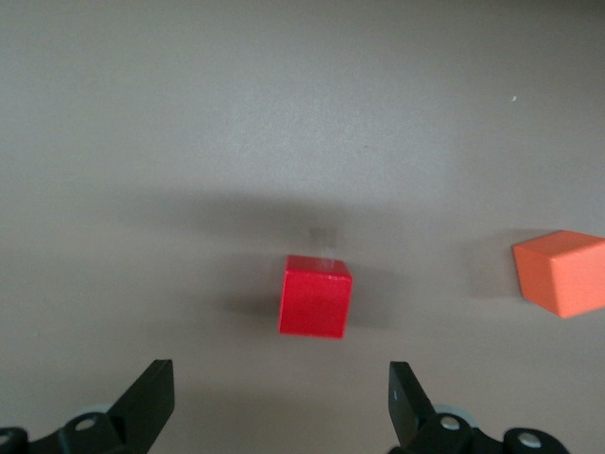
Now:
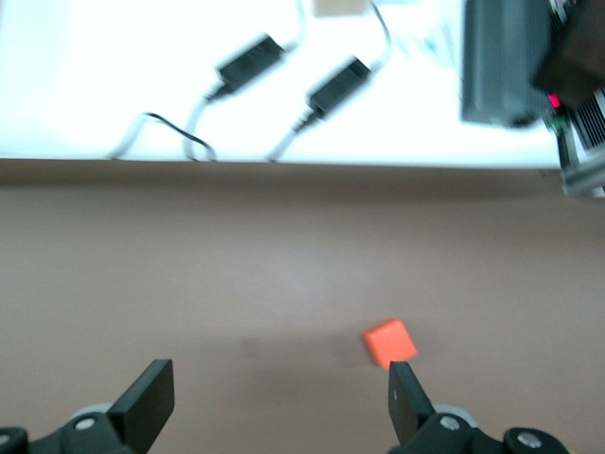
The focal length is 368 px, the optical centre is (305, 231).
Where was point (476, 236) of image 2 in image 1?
out of view
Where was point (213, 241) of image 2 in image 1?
[276, 46]
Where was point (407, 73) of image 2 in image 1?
out of view
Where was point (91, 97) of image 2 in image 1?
out of view
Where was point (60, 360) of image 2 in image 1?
out of view
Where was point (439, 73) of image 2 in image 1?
out of view
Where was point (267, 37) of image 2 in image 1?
out of view
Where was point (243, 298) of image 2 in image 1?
[319, 165]
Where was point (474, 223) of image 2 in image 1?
out of view
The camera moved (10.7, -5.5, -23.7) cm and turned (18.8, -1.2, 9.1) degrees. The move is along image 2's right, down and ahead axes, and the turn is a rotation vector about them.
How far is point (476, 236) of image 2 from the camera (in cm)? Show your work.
Same point in image 1: out of view, so can't triangulate
Depth ≈ 55.6 cm
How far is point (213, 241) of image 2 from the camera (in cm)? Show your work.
Same point in image 1: (276, 46)
Lens distortion: small
Without the rotation = (276, 46) rotated by (-18.8, 1.2, -9.1) degrees = (269, 185)
Shift in x = 269 - 213 = 56 px
Pixels from centre = 269 - 305 = -36 px
Depth = (focal length × move right - pixels from centre × move ahead) / shift = (368 × 10.7 - (-36) × (-23.7)) / 56 = (3937.6 - 853.2) / 56 = 3084.4 / 56 = 55.1 cm
